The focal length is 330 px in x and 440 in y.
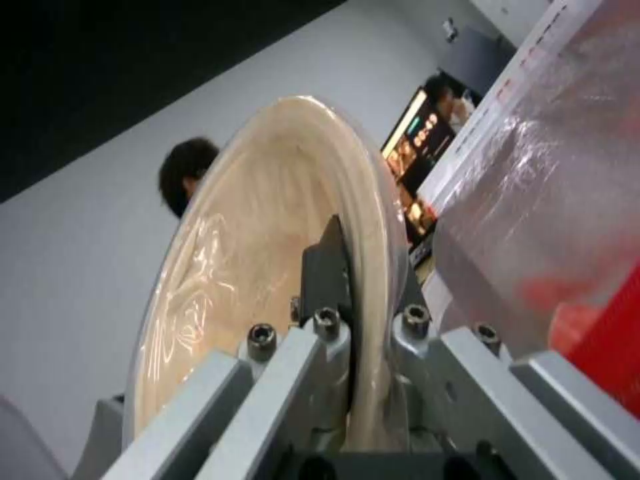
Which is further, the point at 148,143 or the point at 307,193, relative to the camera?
the point at 148,143

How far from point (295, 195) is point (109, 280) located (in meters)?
2.717

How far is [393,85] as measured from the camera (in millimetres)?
4153

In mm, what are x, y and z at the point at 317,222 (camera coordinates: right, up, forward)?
(-1, 6, 165)

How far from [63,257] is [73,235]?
14.3cm

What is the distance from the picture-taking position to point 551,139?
0.351 meters

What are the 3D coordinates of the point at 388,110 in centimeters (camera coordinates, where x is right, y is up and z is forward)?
(87.1, 119.3, 402.4)

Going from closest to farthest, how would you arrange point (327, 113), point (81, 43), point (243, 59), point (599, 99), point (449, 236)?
point (327, 113) → point (599, 99) → point (449, 236) → point (81, 43) → point (243, 59)

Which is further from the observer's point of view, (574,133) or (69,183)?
(69,183)

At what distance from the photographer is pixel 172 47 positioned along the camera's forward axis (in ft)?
9.406

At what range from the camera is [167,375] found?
0.553ft

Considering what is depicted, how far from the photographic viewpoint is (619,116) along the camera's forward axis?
304 mm

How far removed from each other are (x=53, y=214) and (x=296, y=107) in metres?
2.970

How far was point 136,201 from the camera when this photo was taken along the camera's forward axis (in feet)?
8.676

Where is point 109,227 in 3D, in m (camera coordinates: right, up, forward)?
(-1.634, 0.057, 2.504)

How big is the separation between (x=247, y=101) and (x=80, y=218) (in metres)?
1.723

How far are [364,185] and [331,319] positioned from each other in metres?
0.045

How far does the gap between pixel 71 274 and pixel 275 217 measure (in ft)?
9.063

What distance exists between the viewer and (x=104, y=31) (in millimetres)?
2430

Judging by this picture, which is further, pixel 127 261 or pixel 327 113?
pixel 127 261

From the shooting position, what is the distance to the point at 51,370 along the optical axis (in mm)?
2079

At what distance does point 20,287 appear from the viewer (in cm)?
216.0

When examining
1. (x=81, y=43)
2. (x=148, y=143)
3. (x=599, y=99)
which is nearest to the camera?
(x=599, y=99)
